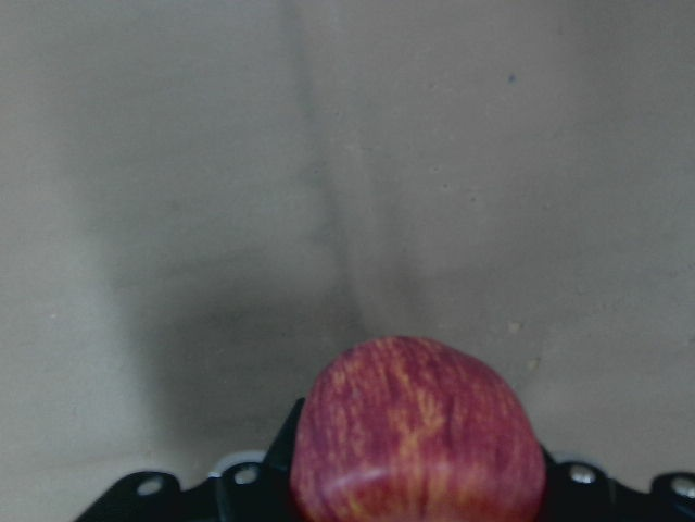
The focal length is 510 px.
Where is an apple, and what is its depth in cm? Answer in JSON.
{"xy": [414, 434], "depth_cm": 10.0}
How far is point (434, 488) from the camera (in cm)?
9.6
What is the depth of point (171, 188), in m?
0.156
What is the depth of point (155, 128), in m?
0.152
